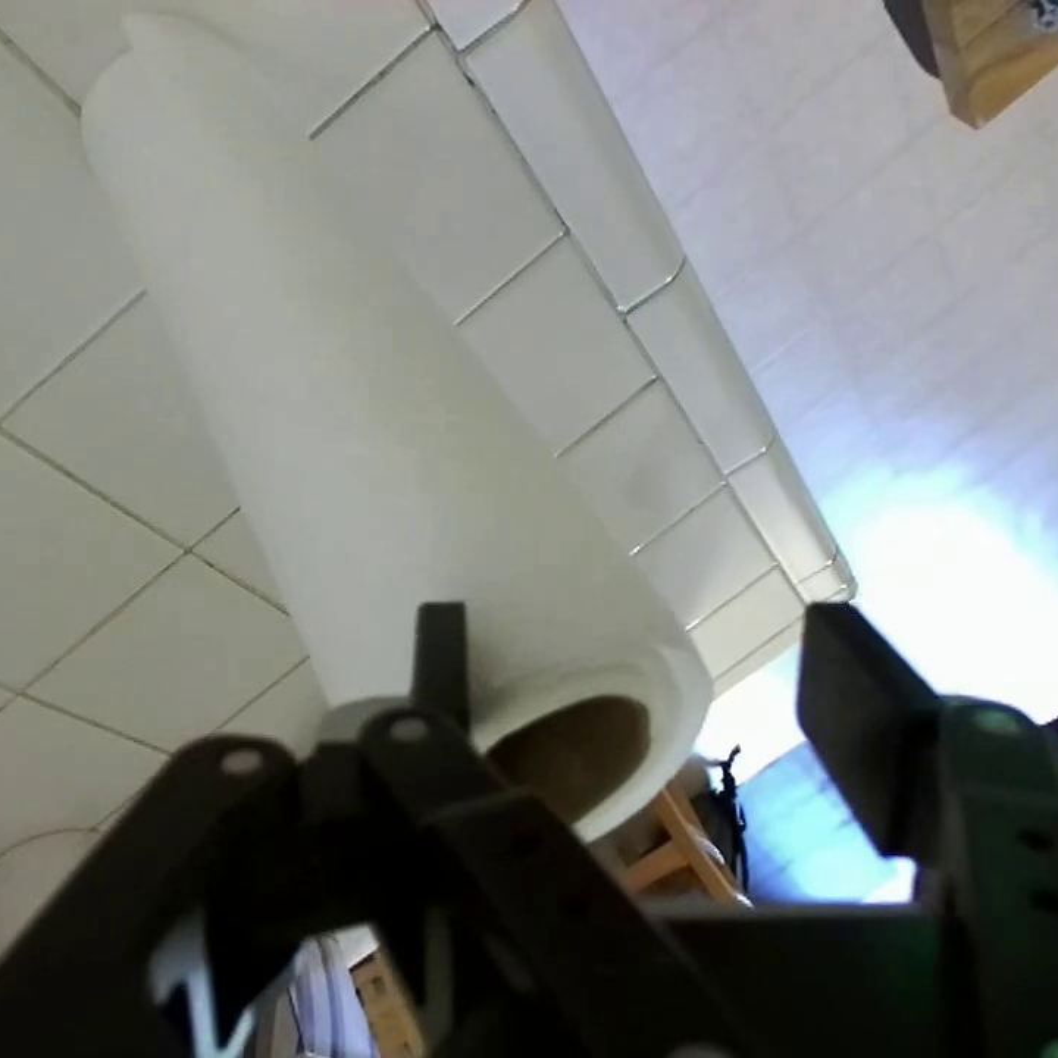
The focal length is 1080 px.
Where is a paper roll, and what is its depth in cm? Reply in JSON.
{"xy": [416, 509], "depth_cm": 18.4}
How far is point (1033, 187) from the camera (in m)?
1.915
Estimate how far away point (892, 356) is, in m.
2.088
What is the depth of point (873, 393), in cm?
214.9
